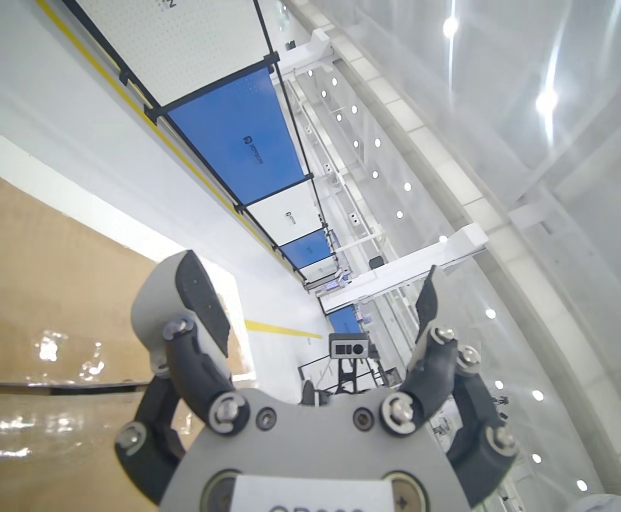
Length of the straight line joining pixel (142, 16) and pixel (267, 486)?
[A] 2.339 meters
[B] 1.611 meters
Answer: [A]
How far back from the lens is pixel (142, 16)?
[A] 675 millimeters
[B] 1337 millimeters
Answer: [B]
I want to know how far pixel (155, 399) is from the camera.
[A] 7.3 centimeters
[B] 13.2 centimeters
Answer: [A]
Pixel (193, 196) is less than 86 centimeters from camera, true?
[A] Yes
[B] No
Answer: [B]
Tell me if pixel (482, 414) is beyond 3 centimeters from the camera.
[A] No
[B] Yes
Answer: [B]
